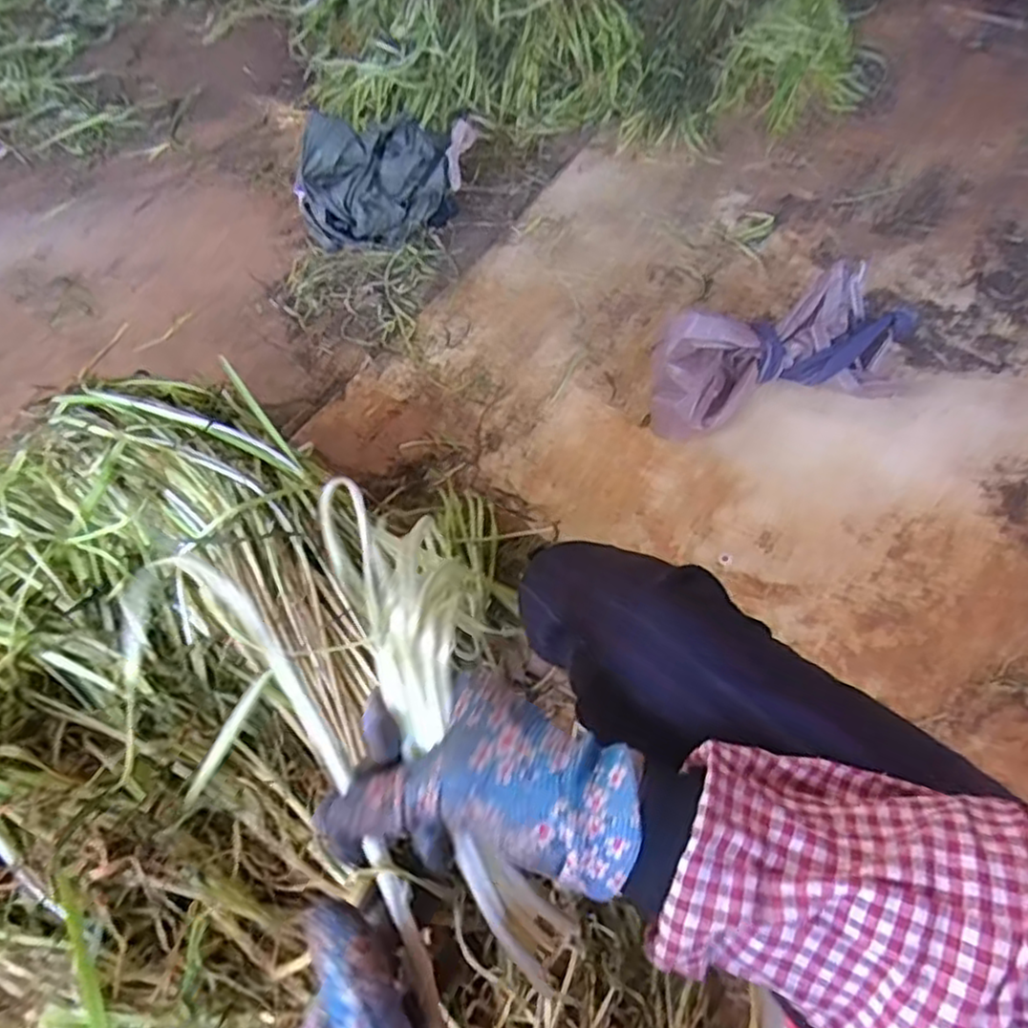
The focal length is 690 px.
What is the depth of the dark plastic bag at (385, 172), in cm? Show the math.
Endpoints: (295, 180), (461, 180)
Real size ≈ 24.3 cm
Size in pixels = 461 - 295 = 166 px
Depth = focal length * real size / size in pixels = 690 * 24.3 / 166 = 101.0 cm
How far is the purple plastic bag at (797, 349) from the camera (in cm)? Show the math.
Endpoints: (650, 400), (915, 315)
Real size ≈ 34.4 cm
Size in pixels = sqrt((915 - 650)^2 + (400 - 315)^2) = 278 px
Depth = focal length * real size / size in pixels = 690 * 34.4 / 278 = 85.4 cm
